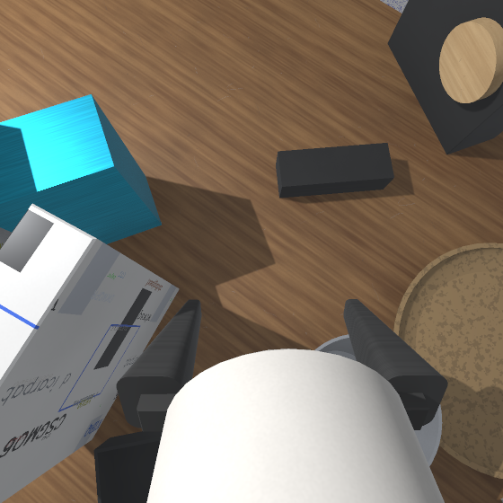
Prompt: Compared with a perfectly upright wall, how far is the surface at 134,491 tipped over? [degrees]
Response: 90 degrees

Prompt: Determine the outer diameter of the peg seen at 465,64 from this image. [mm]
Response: 47 millimetres

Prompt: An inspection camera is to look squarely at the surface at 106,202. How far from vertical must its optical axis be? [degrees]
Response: 90 degrees

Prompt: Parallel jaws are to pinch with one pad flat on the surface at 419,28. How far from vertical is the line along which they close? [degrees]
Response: 90 degrees

